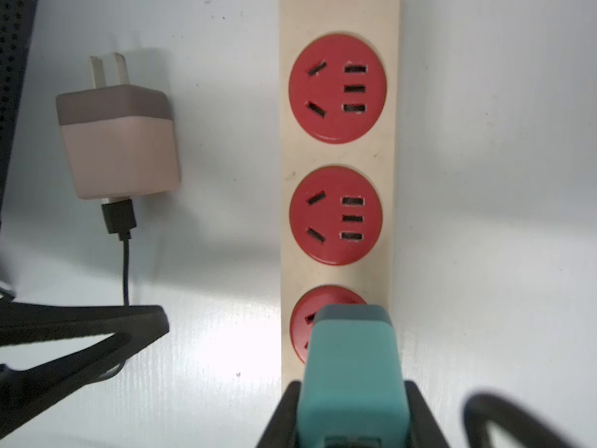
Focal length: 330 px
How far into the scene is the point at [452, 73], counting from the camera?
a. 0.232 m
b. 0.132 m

b

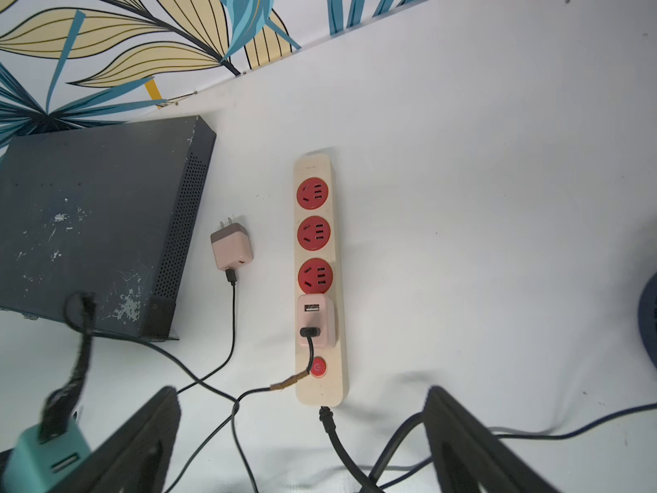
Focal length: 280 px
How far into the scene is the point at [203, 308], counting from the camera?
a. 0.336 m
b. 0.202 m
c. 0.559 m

a

